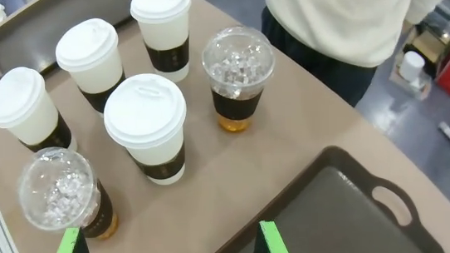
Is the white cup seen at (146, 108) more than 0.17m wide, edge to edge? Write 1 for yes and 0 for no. 0
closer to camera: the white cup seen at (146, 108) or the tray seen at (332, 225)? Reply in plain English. The white cup.
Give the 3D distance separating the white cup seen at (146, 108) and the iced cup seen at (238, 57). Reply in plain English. About 0.122m, straight-line.
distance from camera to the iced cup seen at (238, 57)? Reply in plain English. About 0.337m from the camera.
